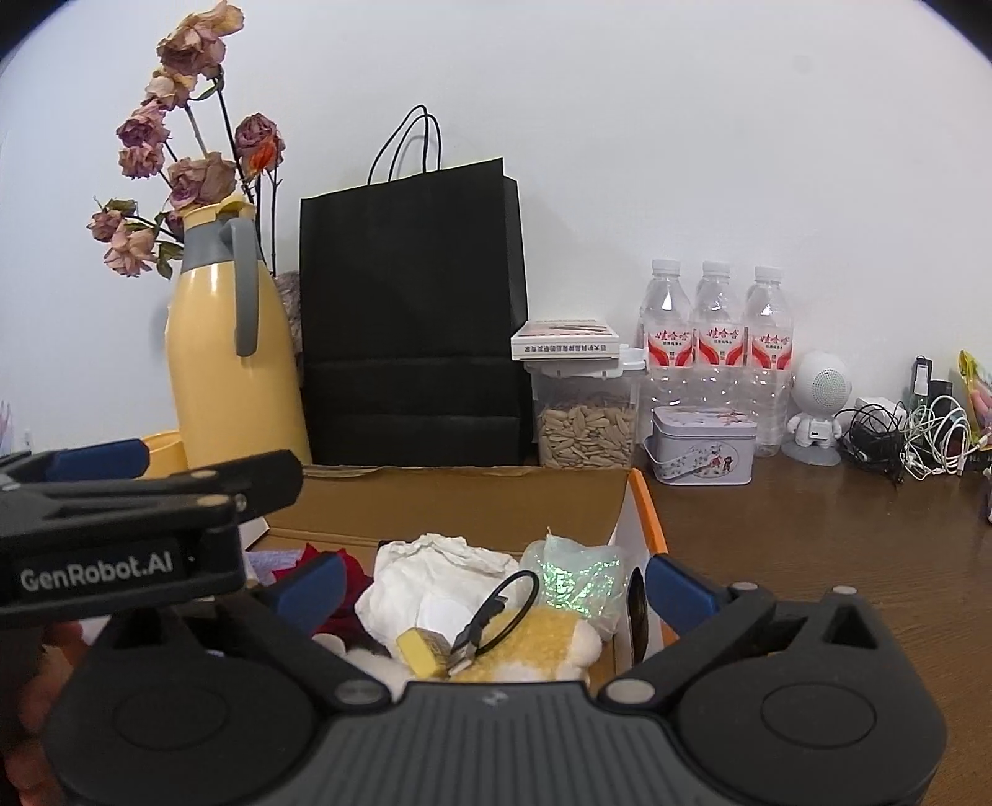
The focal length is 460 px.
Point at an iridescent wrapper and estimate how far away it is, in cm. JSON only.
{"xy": [577, 577], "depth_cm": 22.1}
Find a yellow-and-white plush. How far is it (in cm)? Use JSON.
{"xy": [534, 645], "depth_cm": 17.3}
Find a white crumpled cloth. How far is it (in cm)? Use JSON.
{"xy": [447, 577], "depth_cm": 24.1}
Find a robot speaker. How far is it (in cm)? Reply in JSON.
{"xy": [819, 403], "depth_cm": 45.3}
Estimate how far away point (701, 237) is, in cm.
47.9
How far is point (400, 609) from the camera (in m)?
0.209
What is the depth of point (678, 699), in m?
0.056
